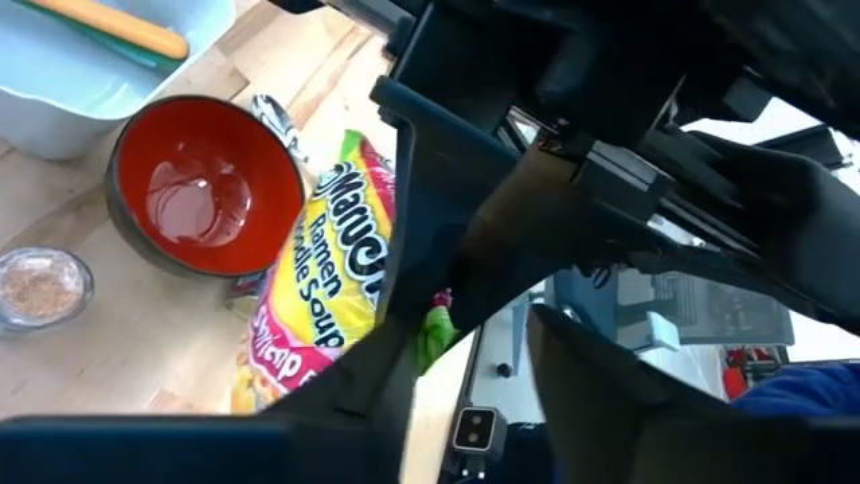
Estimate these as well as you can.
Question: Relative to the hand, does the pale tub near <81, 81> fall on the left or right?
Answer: left

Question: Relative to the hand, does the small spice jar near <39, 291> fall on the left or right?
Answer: left

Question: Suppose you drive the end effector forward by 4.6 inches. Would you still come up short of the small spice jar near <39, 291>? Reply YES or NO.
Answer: NO.

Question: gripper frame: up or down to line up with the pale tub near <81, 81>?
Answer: up

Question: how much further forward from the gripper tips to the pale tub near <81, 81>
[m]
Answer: 0.193

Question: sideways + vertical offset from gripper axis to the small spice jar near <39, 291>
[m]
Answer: 0.186 to the left / 0.029 down

